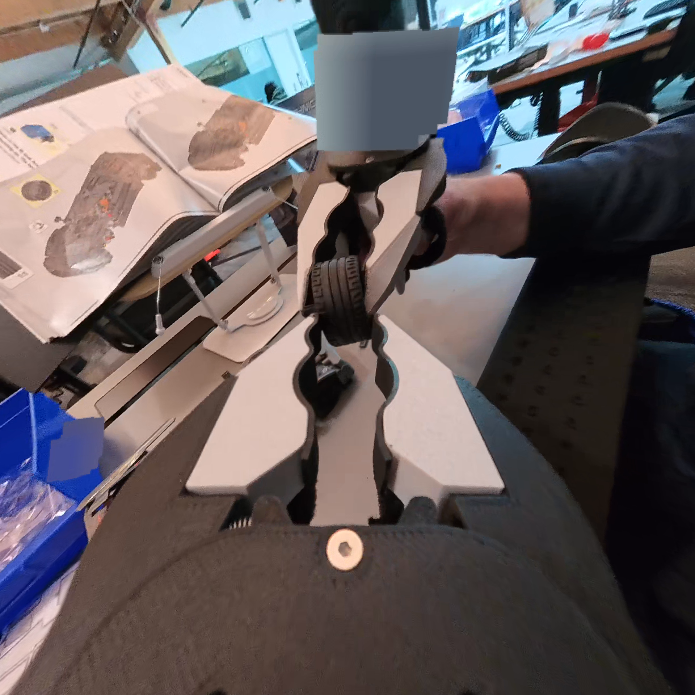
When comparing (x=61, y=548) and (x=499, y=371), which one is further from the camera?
(x=61, y=548)

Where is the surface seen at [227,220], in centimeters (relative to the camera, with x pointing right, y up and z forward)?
(-16.9, 17.8, 41.0)

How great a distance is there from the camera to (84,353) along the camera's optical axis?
292.5 centimetres

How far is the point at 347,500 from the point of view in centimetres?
25.4

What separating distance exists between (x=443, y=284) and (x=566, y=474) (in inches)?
11.03

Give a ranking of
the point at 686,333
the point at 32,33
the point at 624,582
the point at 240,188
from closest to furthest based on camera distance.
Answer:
the point at 624,582 < the point at 240,188 < the point at 686,333 < the point at 32,33

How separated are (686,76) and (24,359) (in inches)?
102.47

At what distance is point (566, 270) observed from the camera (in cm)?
31.8

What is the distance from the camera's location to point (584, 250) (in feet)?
0.970

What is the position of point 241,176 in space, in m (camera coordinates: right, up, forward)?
(-0.148, 0.238, 0.406)

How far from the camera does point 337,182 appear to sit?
0.641 feet

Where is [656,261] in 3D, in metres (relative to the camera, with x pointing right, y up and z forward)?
(1.261, 0.350, 1.192)

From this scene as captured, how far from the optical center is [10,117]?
0.387 meters

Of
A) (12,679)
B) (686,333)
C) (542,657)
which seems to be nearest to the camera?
(542,657)

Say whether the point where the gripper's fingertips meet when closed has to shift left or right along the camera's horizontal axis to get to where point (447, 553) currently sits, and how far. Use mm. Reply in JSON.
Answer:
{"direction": "right", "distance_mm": 17}

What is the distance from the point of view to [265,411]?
0.081 m

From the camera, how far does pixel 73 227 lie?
351 millimetres

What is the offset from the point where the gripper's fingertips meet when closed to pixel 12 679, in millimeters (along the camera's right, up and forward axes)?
(-288, -301, 99)

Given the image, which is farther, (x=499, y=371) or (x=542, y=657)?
(x=499, y=371)

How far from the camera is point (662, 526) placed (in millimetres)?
198

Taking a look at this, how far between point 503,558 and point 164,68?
2.462ft

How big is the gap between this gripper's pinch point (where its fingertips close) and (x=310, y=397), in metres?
0.168

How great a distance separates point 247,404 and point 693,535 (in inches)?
11.63

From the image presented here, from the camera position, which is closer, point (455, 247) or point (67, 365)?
point (455, 247)

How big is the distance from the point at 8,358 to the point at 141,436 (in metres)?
0.173

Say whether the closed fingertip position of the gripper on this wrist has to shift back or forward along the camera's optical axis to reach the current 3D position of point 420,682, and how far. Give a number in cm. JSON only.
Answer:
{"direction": "back", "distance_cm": 11.5}

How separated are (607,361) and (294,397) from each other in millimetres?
270
